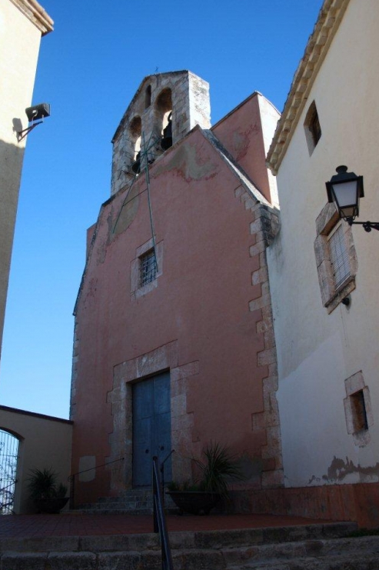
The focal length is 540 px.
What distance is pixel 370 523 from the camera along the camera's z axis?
14.6ft

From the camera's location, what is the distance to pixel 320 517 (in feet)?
17.3

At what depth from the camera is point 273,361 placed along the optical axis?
7216mm

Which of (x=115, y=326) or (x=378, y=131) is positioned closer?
(x=378, y=131)

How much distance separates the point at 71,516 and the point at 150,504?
47.2 inches

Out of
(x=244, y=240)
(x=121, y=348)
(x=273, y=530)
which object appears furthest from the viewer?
(x=121, y=348)

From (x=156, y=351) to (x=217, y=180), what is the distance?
3.15 m

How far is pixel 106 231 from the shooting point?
12226 mm

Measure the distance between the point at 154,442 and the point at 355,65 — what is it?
6494mm

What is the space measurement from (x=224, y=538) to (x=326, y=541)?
0.78m

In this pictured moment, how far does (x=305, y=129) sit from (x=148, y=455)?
5.78m

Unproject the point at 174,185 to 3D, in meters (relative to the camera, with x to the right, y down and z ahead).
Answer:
(-0.28, -1.91, 10.34)

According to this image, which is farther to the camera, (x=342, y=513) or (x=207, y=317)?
(x=207, y=317)

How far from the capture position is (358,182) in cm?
411

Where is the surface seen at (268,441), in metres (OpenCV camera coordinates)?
(1.02, 2.03, 6.97)

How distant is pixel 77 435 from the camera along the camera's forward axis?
10.8 m

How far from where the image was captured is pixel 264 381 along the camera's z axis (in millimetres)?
7258

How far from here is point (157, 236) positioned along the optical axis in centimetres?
1041

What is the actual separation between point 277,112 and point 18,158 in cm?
491

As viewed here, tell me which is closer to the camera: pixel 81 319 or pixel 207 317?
pixel 207 317

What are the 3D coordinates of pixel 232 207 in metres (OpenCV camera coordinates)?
(0.69, -1.25, 8.69)

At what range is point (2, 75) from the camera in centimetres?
700

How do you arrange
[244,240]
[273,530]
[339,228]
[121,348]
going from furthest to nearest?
[121,348] → [244,240] → [339,228] → [273,530]
